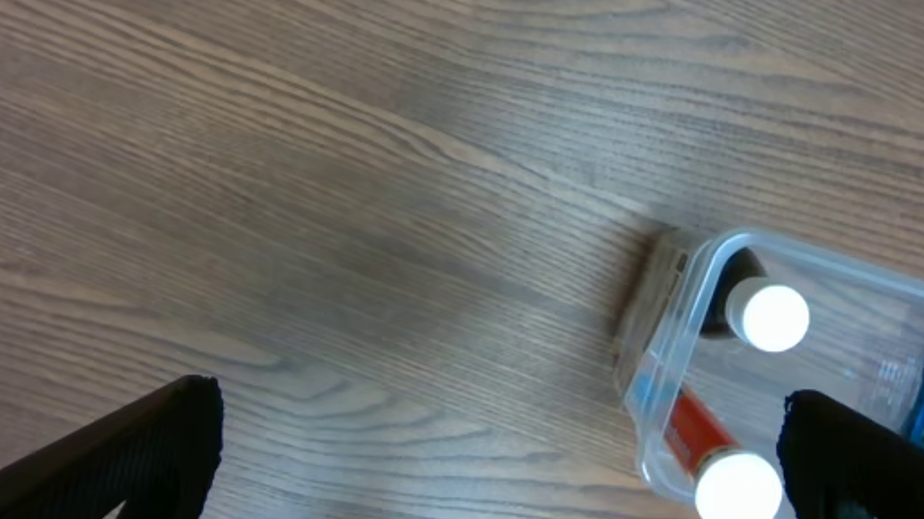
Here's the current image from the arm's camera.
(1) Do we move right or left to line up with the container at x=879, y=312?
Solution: Right.
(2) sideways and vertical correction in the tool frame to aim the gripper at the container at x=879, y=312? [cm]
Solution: Right: 24.7 cm, then down: 15.7 cm.
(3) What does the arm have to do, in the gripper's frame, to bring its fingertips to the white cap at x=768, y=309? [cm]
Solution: Right: 11.6 cm, then down: 7.8 cm, then forward: 13.4 cm.
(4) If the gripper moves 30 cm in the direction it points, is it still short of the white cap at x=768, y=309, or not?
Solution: No.
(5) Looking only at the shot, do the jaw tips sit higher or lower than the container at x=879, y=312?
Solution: Lower.
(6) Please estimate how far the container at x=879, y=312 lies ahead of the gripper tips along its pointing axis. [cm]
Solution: ~23.7 cm.
